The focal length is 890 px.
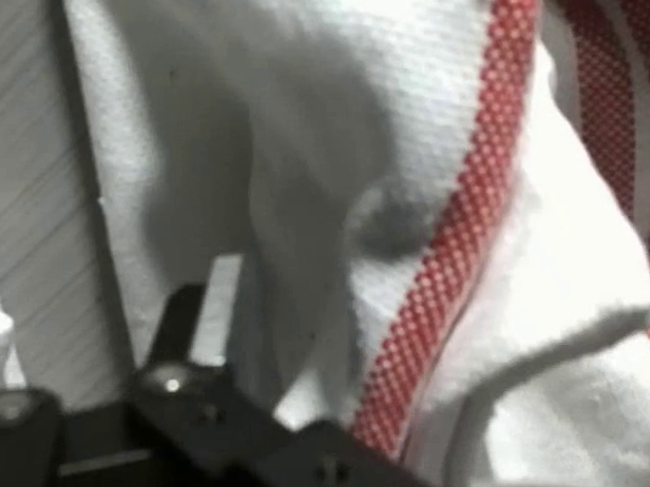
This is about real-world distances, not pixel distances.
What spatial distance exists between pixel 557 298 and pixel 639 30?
0.07 meters

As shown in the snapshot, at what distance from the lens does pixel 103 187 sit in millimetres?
196

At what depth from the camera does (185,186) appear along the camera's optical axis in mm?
197

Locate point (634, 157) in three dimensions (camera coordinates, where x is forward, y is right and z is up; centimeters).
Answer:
(19.1, 6.7, 1.9)

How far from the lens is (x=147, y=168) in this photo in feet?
0.63

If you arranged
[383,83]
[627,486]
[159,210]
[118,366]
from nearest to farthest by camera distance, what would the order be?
[383,83], [627,486], [159,210], [118,366]

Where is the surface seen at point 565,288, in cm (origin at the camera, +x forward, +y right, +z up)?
(14.5, 3.9, -0.7)

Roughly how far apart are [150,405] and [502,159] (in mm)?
62

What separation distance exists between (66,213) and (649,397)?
0.440 ft

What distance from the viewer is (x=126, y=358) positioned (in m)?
0.23

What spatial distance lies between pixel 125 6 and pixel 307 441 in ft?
0.38

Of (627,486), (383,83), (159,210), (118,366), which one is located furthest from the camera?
(118,366)

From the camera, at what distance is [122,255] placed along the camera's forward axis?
0.20 metres

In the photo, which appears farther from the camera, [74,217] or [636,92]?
[74,217]

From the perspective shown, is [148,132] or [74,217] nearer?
[148,132]

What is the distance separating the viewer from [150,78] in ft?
0.61

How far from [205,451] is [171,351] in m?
0.03

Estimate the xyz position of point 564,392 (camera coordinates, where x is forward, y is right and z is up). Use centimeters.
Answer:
(16.5, 4.4, -2.7)

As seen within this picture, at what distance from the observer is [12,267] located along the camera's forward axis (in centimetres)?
21.8

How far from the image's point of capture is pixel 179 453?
0.340 feet

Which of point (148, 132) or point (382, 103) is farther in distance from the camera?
point (148, 132)

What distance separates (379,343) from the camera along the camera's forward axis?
0.14 m
